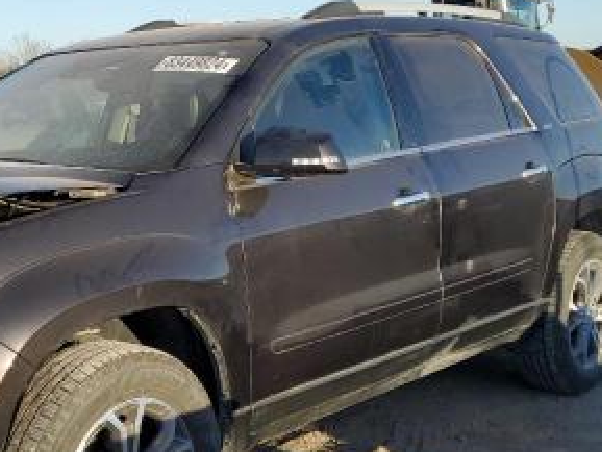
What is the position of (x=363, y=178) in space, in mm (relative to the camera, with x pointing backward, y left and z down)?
(-3710, -227, -180)

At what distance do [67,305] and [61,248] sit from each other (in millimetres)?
161

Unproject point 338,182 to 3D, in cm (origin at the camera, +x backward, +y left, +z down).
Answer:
(-359, -13, -16)

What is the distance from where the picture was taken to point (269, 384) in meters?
3.30

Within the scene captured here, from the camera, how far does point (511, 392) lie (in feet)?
17.2

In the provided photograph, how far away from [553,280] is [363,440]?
1.23 meters

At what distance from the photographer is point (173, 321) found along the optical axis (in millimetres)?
3075

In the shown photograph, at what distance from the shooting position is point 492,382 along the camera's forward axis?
17.8 feet

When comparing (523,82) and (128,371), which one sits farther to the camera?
(523,82)

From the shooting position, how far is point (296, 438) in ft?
14.7

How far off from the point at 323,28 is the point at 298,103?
1.29 feet

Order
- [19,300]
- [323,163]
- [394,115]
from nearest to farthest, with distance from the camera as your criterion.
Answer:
[19,300]
[323,163]
[394,115]

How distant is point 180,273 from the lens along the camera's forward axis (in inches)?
115

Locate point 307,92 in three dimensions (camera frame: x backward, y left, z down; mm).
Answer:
(-3721, -21, -505)

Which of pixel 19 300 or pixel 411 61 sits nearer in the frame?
pixel 19 300

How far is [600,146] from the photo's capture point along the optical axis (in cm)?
539

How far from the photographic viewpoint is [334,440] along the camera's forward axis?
176 inches

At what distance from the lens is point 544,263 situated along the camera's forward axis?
4821 mm

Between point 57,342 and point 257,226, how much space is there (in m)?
0.87

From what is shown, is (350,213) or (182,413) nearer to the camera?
(182,413)

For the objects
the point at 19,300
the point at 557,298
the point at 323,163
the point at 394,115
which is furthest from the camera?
the point at 557,298

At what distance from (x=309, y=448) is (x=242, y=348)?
1.34m

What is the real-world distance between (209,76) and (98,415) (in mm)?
1425
